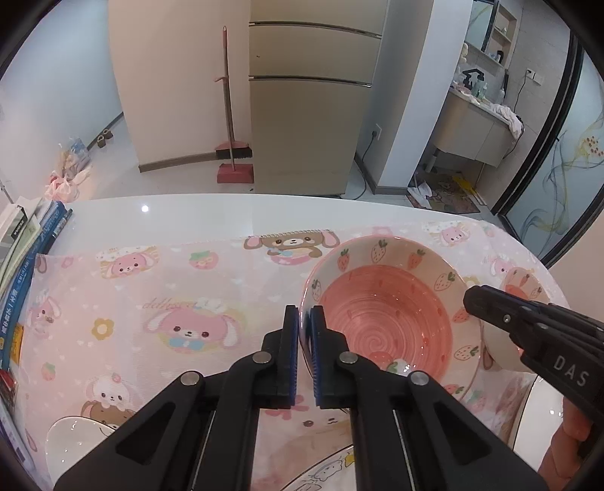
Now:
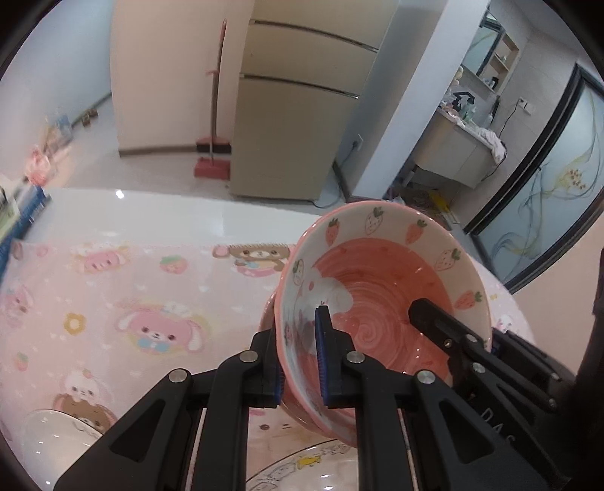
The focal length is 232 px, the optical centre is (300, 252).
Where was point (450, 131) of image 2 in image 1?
[465, 110]
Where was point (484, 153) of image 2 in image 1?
[502, 129]
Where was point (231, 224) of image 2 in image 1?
[260, 215]
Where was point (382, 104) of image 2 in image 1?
[395, 91]
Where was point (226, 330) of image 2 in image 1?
[263, 322]
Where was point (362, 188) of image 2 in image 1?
[386, 178]
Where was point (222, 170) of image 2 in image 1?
[246, 174]
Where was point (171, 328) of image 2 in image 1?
[205, 324]
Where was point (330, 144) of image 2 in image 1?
[350, 136]
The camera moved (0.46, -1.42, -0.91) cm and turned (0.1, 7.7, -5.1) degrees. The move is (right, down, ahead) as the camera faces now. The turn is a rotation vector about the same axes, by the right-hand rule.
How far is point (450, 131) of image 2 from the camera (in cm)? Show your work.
In image 1: (465, 110)
Lens distortion: too large to triangulate
Estimated depth ≈ 101.3 cm
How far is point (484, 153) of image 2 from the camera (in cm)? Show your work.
In image 1: (502, 129)
Lens distortion: too large to triangulate
Estimated depth ≈ 114.7 cm
